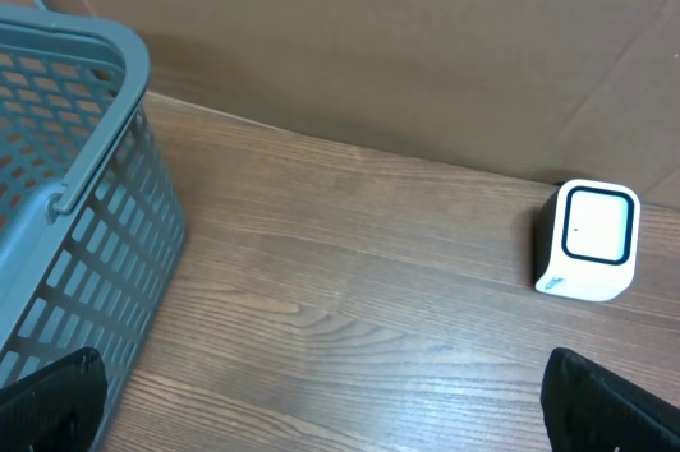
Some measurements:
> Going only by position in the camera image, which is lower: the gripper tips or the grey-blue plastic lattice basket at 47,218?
the gripper tips
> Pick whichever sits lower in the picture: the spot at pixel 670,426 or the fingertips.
the spot at pixel 670,426
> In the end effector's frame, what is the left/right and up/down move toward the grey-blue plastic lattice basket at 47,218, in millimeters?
181 to the left and 46 down
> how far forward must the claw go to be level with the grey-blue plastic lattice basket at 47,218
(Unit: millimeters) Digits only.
179
